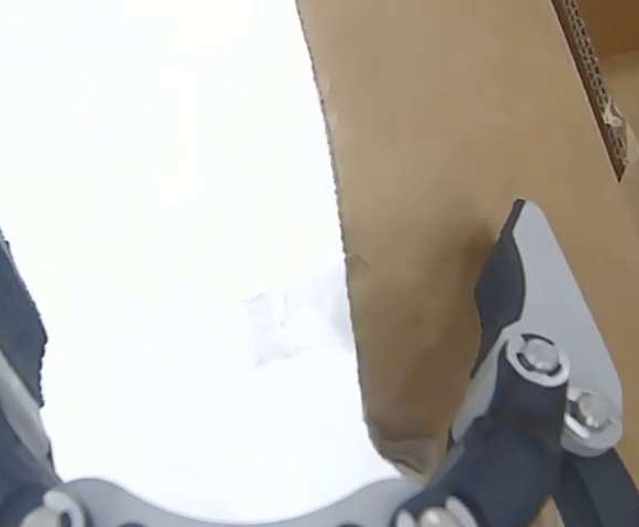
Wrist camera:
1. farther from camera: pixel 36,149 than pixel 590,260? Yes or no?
Yes.
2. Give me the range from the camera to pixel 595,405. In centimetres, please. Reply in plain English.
Close to 9 cm.
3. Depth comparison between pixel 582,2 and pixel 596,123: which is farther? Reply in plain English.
Pixel 582,2, by depth.
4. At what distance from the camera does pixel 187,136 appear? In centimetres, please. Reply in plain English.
38 cm.
